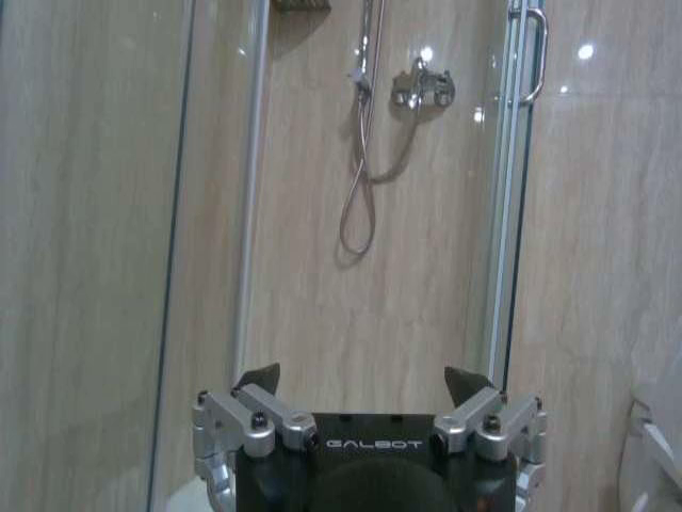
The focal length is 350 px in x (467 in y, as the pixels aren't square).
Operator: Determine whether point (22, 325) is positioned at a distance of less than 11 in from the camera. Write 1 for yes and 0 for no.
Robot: 0
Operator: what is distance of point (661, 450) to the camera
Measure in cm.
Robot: Roughly 72.3 cm from the viewpoint.
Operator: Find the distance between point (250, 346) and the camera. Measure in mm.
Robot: Roughly 1241 mm.
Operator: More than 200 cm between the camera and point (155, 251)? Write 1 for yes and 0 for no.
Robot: 0
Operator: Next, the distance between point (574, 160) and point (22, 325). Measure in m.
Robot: approx 1.369 m
